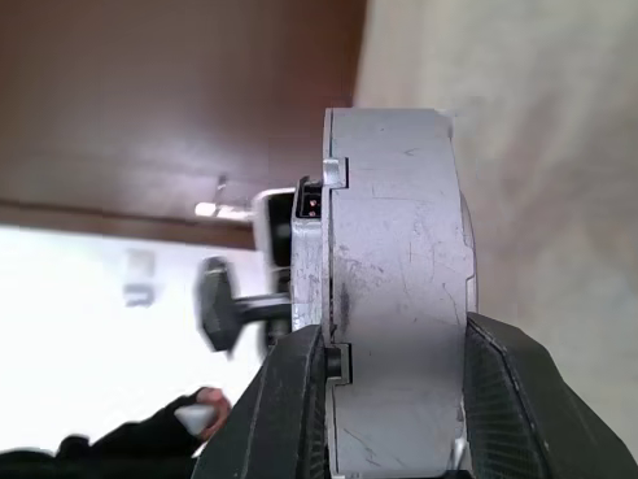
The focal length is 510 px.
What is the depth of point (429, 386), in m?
0.099
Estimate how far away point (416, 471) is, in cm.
10.8
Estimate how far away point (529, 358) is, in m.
0.077
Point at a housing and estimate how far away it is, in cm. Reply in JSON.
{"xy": [397, 270], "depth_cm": 9.9}
